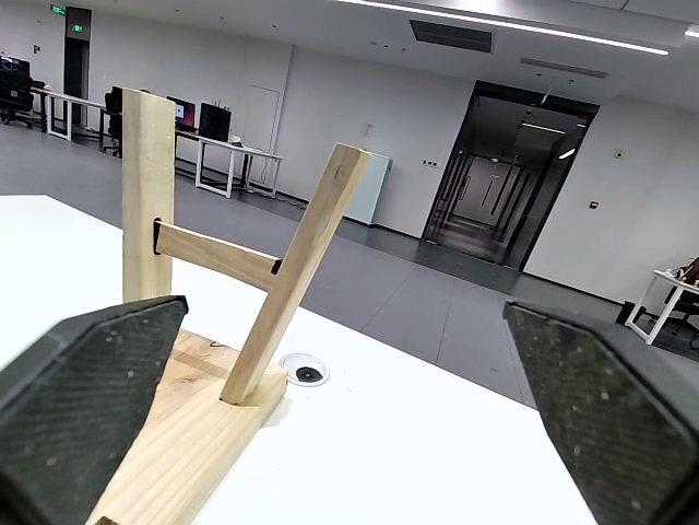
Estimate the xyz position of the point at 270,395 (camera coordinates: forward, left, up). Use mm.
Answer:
(290, 68, -99)

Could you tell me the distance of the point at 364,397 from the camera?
34.9 centimetres

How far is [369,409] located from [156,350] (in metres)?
0.28

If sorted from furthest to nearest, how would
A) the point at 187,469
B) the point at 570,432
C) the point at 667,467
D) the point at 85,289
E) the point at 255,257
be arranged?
the point at 85,289
the point at 255,257
the point at 187,469
the point at 570,432
the point at 667,467

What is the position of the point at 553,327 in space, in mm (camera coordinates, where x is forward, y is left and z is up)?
(74, -46, -10)

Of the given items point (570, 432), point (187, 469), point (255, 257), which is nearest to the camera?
point (570, 432)

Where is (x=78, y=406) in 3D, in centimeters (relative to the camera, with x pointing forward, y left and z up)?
(5.7, 4.6, -2.1)

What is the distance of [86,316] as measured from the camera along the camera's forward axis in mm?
65

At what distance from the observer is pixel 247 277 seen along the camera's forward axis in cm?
26.3

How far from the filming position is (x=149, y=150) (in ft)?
0.81

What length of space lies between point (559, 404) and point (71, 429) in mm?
94

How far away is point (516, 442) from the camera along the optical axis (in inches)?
13.69

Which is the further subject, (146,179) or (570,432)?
(146,179)

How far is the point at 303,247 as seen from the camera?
24.2 cm

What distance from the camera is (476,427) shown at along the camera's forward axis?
1.160 ft

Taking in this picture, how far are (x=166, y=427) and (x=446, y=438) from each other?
0.811 ft

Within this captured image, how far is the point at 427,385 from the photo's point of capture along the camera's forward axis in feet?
1.31

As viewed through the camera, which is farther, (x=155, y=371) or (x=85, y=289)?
(x=85, y=289)

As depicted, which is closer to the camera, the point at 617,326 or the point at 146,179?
the point at 617,326

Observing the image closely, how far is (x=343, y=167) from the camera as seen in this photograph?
219 mm

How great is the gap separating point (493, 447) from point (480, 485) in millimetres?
58

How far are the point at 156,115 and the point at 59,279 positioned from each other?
0.939ft

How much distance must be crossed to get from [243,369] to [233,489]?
8.1 cm
